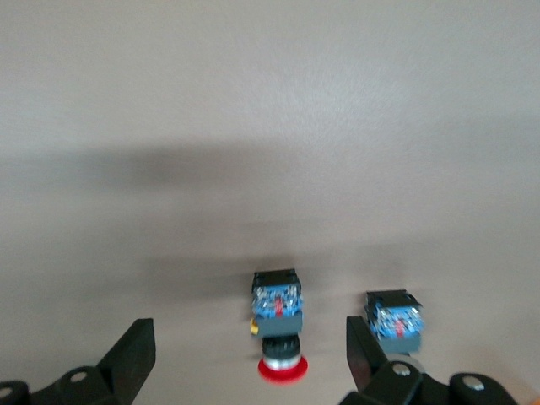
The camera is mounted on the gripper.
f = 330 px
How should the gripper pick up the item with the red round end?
Close the fingers gently on the sides of its body, keeping clear of the exposed blue part.

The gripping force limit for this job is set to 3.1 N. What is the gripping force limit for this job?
The gripping force limit is 3.1 N.

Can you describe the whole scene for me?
Two small devices with black tops and blue parts lie on a plain, pale grey surface. One of them has a red round end, and the other is partly hidden by the right gripper finger. Black gripper fingers reach in from the lower left and lower right, and soft shadows cross the surface.

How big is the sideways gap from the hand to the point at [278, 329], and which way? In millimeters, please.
right 16

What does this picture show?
It shows a black two-fingered gripper over a pale surface with two small blue and black devices on it.

